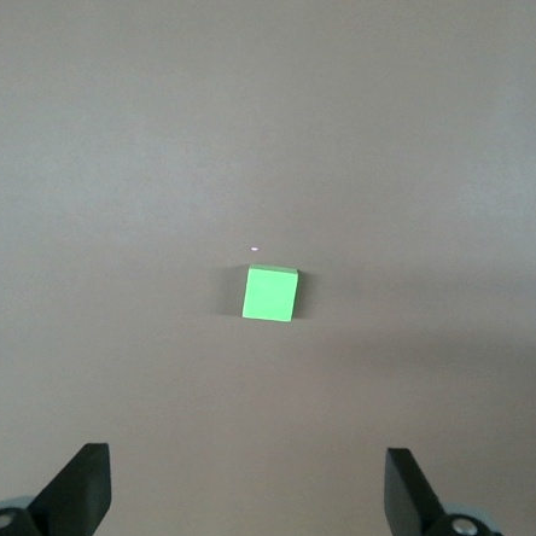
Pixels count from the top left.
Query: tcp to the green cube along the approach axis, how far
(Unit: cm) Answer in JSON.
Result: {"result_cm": 40.8}
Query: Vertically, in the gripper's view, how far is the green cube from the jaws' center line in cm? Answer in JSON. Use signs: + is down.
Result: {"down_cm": -2.5}
